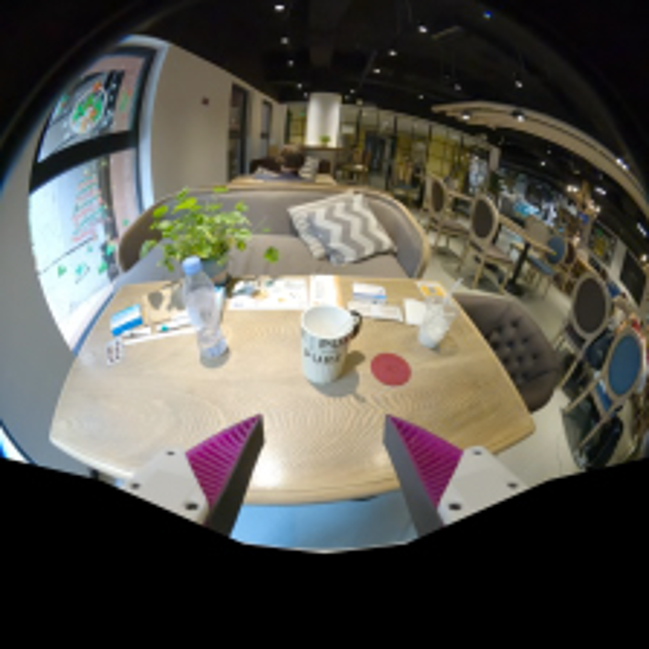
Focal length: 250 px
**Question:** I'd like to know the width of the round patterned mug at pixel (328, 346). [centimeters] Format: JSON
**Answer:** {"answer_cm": 7.7}

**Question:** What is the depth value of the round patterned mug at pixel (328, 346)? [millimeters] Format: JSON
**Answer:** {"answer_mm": 405}

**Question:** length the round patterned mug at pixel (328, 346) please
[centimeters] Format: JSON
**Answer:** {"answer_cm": 13.4}

